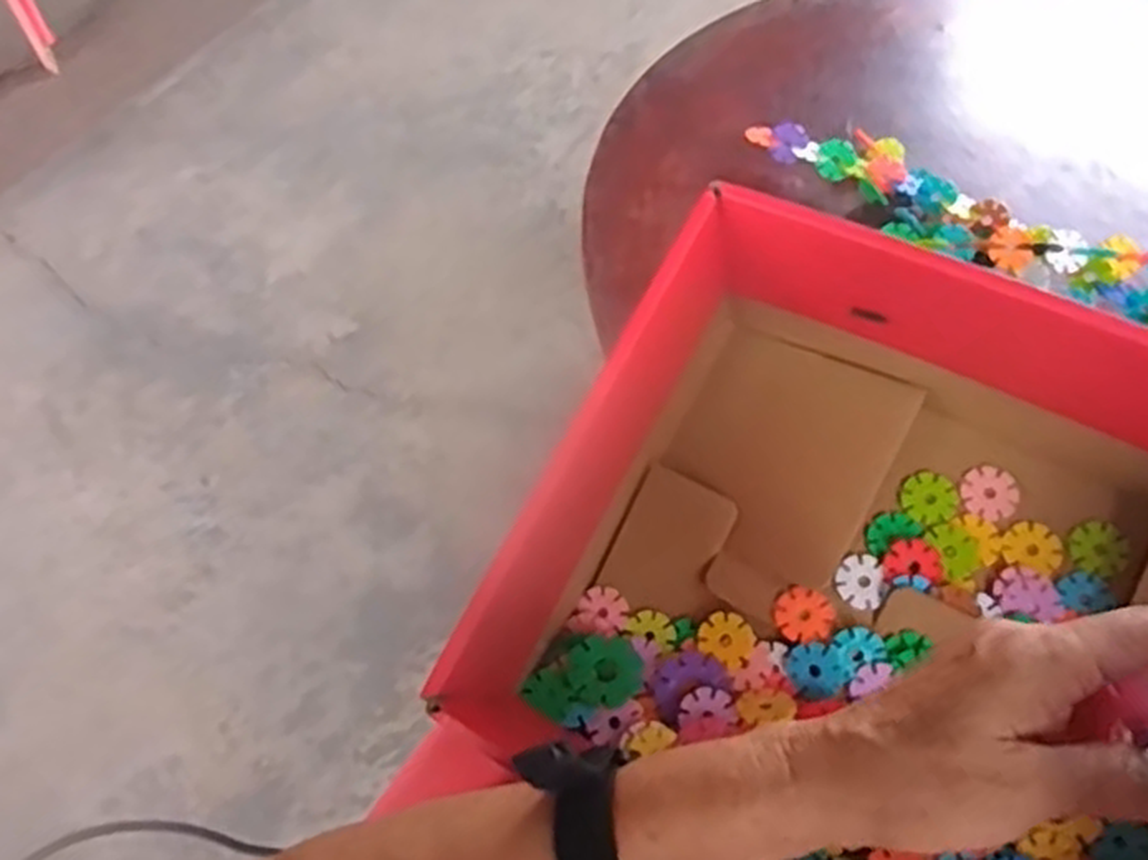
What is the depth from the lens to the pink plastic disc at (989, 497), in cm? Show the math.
Opposite edges: (959, 493), (1020, 493)
True size across the view: about 3.6 cm
Size in pixels = 1020 - 959 = 61 px
Focal length: about 950 px
Distance = focal length * true size / size in pixels = 950 * 3.6 / 61 = 56.1 cm
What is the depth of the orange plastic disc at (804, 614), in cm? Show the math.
Opposite edges: (772, 613), (836, 613)
True size across the view: about 3.6 cm
Size in pixels = 836 - 772 = 64 px
Distance = focal length * true size / size in pixels = 950 * 3.6 / 64 = 53.4 cm
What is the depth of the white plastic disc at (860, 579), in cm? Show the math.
Opposite edges: (862, 553), (862, 611)
True size across the view: about 3.3 cm
Size in pixels = 611 - 553 = 58 px
Distance = focal length * true size / size in pixels = 950 * 3.3 / 58 = 54.1 cm
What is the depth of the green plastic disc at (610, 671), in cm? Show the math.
Opposite edges: (567, 673), (642, 672)
True size across the view: about 4.3 cm
Size in pixels = sqrt((642 - 567)^2 + (673 - 672)^2) = 75 px
Distance = focal length * true size / size in pixels = 950 * 4.3 / 75 = 54.5 cm
